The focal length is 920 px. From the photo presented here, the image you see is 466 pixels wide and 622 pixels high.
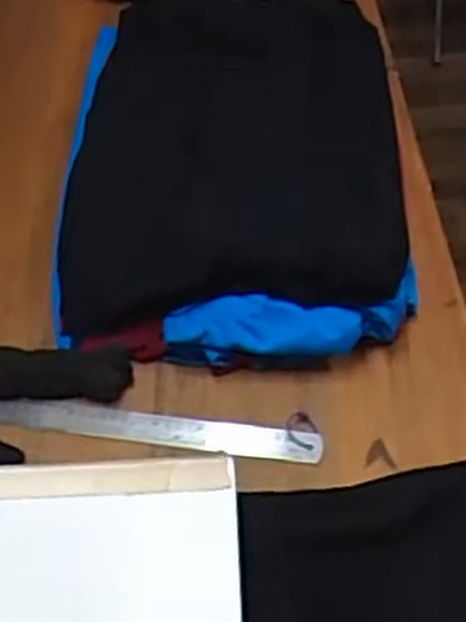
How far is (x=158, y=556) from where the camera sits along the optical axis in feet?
1.96

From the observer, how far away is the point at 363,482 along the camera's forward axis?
78.9 cm

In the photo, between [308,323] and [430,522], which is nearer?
[430,522]

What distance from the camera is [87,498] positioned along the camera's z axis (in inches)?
24.31

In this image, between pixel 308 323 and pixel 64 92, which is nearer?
pixel 308 323

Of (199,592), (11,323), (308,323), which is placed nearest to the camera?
(199,592)

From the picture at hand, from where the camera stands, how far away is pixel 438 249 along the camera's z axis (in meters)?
0.97

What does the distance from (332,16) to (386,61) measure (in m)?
0.09

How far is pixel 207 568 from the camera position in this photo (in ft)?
1.93

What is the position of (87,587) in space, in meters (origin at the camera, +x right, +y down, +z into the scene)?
(-0.088, 0.164, 0.585)

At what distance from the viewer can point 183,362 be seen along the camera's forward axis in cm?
87.1

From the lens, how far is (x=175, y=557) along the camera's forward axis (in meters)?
0.59

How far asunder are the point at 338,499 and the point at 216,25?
25.50 inches

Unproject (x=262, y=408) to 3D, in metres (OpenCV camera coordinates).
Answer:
(0.026, 0.086, 0.854)

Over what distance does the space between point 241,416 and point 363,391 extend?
11.2 centimetres

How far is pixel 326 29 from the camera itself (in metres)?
1.13

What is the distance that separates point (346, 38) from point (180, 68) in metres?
0.21

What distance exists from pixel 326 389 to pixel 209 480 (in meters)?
0.25

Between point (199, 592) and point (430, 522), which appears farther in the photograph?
point (430, 522)

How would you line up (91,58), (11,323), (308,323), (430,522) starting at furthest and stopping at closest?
1. (91,58)
2. (11,323)
3. (308,323)
4. (430,522)

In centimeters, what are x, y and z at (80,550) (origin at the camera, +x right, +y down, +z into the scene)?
(-9.5, 14.6, 59.9)

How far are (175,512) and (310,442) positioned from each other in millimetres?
235

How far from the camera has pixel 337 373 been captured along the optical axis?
0.86m
